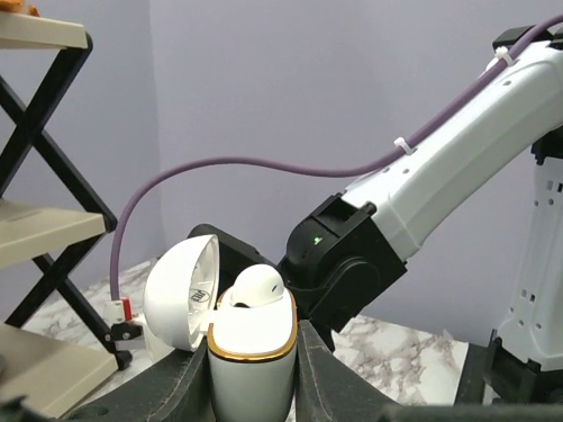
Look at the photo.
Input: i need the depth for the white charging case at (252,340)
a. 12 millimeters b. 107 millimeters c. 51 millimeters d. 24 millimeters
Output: b
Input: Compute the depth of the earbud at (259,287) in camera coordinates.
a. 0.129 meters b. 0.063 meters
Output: a
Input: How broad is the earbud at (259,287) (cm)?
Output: 1.5 centimeters.
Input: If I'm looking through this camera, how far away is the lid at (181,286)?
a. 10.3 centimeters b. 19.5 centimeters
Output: a
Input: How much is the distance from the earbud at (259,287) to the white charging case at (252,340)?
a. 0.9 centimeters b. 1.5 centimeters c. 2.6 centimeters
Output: c
